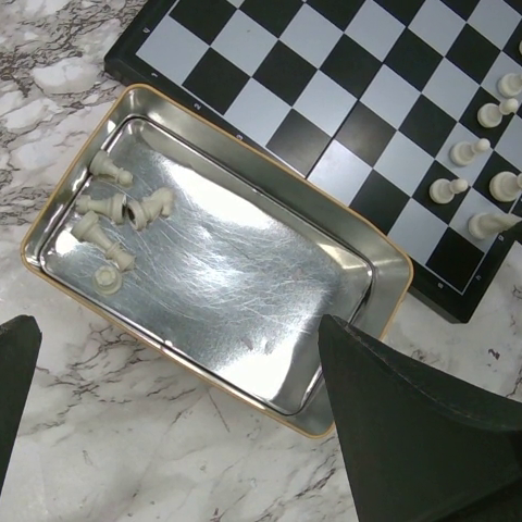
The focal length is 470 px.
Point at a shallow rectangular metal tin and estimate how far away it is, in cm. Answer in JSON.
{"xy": [261, 260], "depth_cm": 29.9}
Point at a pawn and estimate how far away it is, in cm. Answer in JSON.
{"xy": [465, 151], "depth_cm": 30.0}
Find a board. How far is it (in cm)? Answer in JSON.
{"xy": [347, 82], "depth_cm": 30.0}
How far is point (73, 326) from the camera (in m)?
0.282
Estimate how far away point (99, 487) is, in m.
0.279
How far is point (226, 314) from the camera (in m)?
0.293
